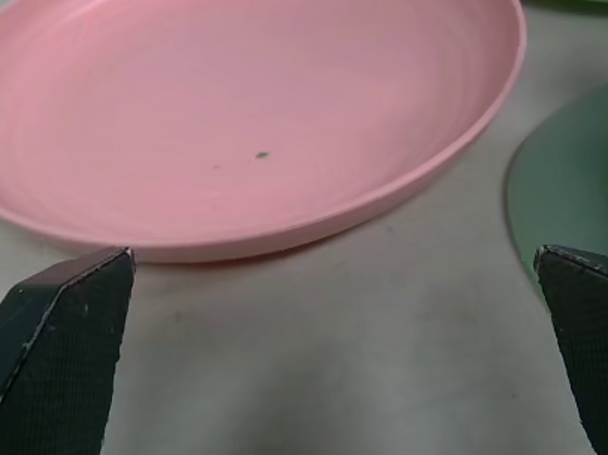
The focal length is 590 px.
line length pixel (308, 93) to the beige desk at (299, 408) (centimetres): 11.6
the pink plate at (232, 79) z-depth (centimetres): 21.8
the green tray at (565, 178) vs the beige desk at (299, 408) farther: green tray
